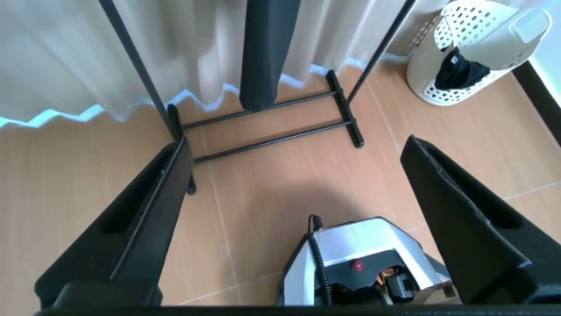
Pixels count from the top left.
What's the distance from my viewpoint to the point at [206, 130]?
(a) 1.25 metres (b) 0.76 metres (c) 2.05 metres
a
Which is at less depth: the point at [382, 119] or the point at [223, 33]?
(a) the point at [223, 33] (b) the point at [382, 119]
a
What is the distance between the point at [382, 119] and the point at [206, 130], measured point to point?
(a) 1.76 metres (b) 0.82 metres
b
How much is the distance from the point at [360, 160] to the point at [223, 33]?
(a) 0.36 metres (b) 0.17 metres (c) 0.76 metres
c
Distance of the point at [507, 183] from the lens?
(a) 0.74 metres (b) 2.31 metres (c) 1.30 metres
c
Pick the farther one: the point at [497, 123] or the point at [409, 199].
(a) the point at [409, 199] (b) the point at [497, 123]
b
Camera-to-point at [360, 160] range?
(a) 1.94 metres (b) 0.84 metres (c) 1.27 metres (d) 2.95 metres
c
